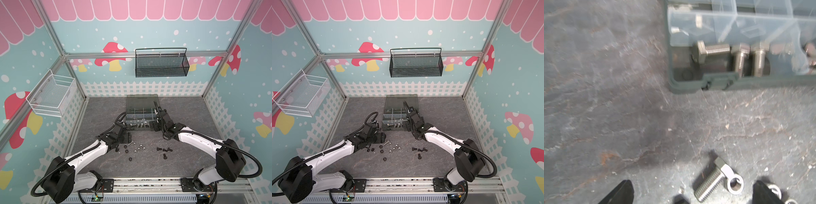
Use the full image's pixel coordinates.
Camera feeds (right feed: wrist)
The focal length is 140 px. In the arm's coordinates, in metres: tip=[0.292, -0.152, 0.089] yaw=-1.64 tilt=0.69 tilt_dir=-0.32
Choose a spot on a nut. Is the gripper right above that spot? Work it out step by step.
Nut: at (735, 186)
Where the gripper would land: (676, 167)
Gap right in the picture ≈ 0.074 m
Gap up in the picture ≈ -0.024 m
Picture right, in the arm's axes = (cos(yaw), sin(yaw)) = (cos(-1.64), sin(-1.64)) = (-0.069, -0.998)
Picture up, in the arm's axes = (-sin(yaw), cos(yaw)) = (0.998, -0.069)
Move = gap right * picture right + gap up * picture up = 0.074 * (-0.069, -0.998) + (-0.024) * (0.998, -0.069) = (-0.029, -0.072) m
Goal = tip + move = (0.292, -0.152) + (-0.029, -0.072) = (0.263, -0.224) m
Length of the move = sqrt((-0.029)^2 + (-0.072)^2) = 0.078 m
Lined up (within 0.02 m)? 0.078 >= 0.02, so no
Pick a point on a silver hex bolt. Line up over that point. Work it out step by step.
Silver hex bolt: at (711, 180)
Where the gripper would land: (676, 167)
Gap right in the picture ≈ 0.038 m
Gap up in the picture ≈ -0.012 m
Picture right, in the arm's axes = (cos(yaw), sin(yaw)) = (cos(-1.64), sin(-1.64)) = (-0.069, -0.998)
Picture up, in the arm's axes = (-sin(yaw), cos(yaw)) = (0.998, -0.069)
Move = gap right * picture right + gap up * picture up = 0.038 * (-0.069, -0.998) + (-0.012) * (0.998, -0.069) = (-0.015, -0.037) m
Goal = tip + move = (0.292, -0.152) + (-0.015, -0.037) = (0.277, -0.189) m
Length of the move = sqrt((-0.015)^2 + (-0.037)^2) = 0.040 m
Lined up before moving (within 0.02 m)? 0.040 >= 0.02, so no
